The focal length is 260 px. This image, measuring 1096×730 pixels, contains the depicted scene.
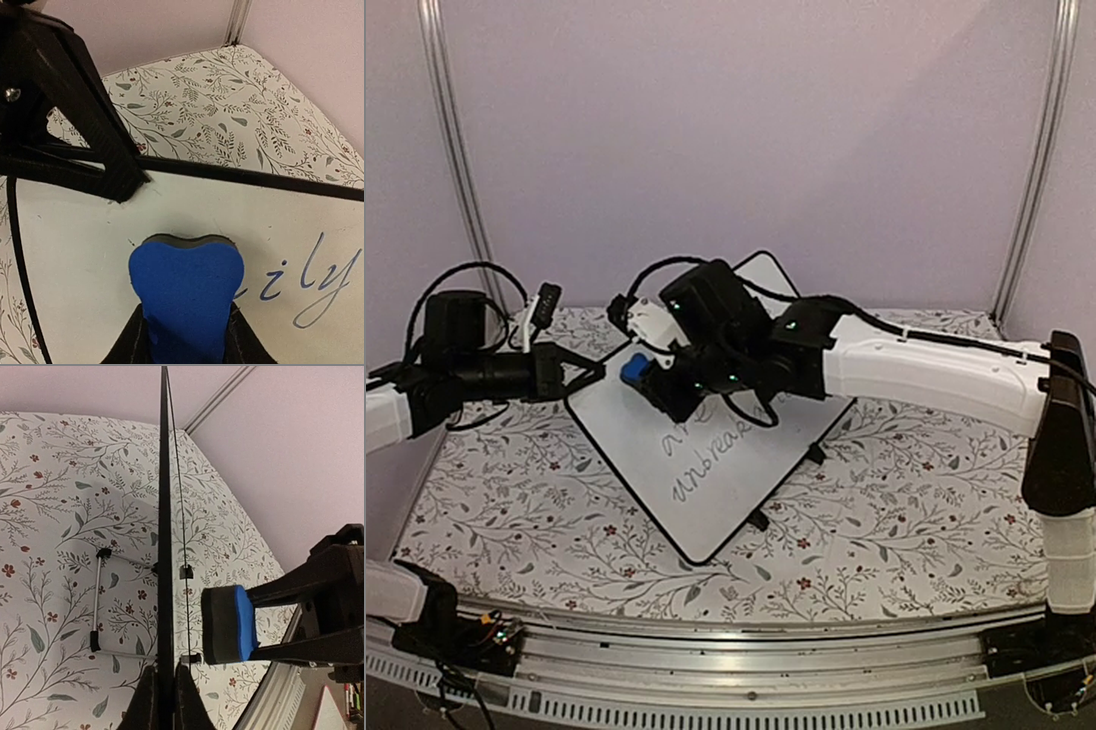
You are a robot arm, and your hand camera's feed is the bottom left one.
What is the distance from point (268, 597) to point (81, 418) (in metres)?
0.565

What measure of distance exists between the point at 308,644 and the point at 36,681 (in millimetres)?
264

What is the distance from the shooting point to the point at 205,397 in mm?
773

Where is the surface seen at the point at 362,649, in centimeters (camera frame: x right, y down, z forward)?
(9.8, 5.5, 10.9)

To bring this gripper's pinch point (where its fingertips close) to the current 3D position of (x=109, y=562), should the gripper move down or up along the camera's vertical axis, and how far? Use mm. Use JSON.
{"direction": "up", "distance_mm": 28}

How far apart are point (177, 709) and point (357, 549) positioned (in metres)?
0.135

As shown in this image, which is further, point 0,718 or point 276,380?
point 276,380

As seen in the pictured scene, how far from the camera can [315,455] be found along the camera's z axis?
689 mm

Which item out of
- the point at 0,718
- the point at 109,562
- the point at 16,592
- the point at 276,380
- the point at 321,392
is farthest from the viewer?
the point at 276,380

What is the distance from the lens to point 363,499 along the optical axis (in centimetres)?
64.1

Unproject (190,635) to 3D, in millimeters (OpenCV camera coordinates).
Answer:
(15, 143, 407)

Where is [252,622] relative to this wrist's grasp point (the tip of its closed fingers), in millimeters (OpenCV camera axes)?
(43, -12, 35)

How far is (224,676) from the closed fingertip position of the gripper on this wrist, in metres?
0.366

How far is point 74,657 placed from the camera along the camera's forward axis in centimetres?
26.9

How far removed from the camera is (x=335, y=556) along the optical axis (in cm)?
13.4

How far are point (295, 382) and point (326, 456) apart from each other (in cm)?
25.5

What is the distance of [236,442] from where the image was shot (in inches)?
32.44

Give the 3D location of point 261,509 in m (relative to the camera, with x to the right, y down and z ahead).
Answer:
(0.267, -0.130, 0.837)

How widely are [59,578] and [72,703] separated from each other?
15.8 centimetres

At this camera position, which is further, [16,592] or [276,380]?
[276,380]

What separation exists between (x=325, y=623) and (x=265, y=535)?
0.725 m

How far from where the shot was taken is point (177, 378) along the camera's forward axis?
612mm

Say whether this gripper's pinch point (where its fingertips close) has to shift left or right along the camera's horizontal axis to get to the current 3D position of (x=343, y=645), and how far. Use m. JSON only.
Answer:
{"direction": "right", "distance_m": 0.093}

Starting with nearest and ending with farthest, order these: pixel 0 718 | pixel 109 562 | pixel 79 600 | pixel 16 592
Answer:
pixel 0 718 < pixel 16 592 < pixel 79 600 < pixel 109 562

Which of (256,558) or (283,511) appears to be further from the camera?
(283,511)

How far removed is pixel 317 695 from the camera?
1.906 ft

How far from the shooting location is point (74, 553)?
0.341 m
